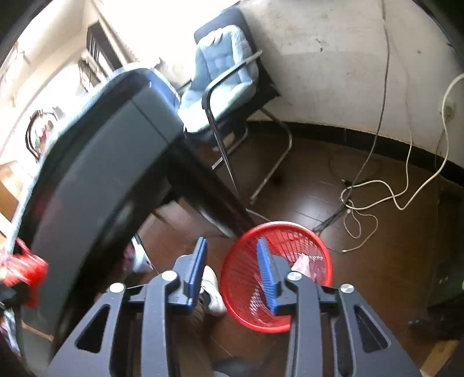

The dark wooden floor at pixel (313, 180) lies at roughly 83.6 cm from the camera.
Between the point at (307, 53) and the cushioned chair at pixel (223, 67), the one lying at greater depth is the cushioned chair at pixel (223, 67).
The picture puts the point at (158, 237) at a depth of 113.4 cm.
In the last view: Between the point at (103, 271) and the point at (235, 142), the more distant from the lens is the point at (235, 142).
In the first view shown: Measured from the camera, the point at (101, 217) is 17.5 cm away.
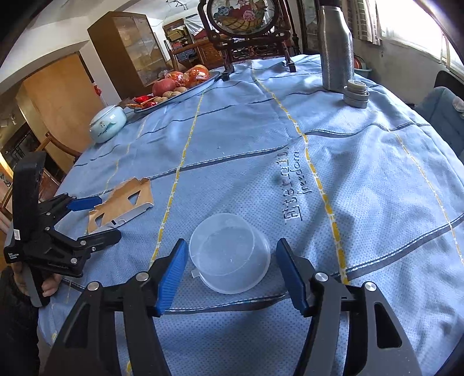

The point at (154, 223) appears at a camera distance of 17.5 cm.
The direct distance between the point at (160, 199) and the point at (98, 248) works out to 9.3 cm.
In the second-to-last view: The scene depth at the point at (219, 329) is 62.2 cm.
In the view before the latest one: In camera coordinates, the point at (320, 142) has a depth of 93.9 cm.
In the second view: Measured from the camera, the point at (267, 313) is 9.4 cm away.
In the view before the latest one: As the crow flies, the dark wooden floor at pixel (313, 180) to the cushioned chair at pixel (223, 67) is 75.2 cm.
